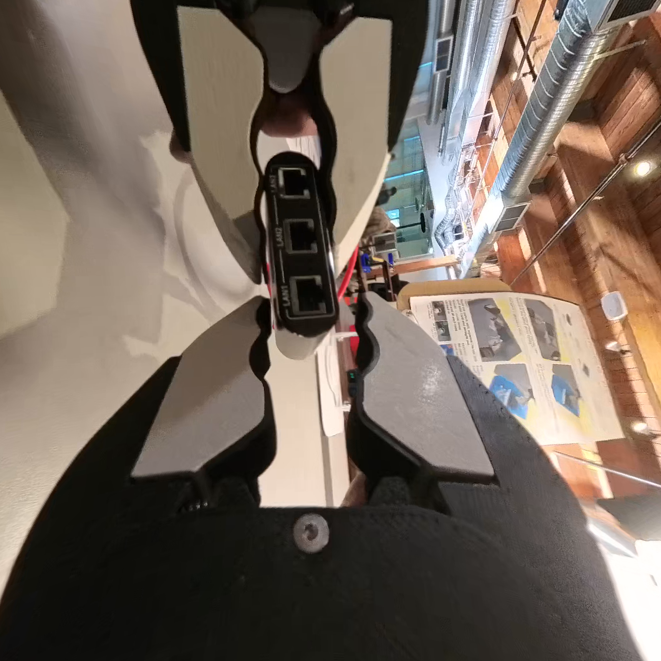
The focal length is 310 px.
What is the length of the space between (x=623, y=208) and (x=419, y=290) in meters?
3.90

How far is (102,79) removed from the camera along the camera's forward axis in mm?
149

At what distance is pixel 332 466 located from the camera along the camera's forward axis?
50.7 cm

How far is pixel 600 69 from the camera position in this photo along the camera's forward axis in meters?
3.12

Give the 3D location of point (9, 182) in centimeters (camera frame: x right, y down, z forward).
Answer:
(-11.7, -5.4, 10.5)

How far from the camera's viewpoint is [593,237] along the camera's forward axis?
3.22m

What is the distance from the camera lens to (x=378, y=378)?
8.6cm

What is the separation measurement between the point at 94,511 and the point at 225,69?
0.421ft

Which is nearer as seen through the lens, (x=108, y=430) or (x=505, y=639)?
(x=505, y=639)

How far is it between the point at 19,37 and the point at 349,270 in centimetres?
28.1

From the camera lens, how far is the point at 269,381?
0.31 meters

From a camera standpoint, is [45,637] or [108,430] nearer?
[45,637]

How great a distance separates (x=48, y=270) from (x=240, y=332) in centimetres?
8.5

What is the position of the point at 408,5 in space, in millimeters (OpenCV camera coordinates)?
(26, -110, 102)

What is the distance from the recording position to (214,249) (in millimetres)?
237

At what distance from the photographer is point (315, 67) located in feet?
0.34

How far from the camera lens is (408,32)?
10.4 centimetres

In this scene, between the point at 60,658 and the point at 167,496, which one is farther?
the point at 167,496

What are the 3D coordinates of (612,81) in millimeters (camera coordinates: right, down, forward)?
(2789, -2489, 3130)

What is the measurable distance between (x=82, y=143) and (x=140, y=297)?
0.243 feet

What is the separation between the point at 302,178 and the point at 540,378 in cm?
62.7
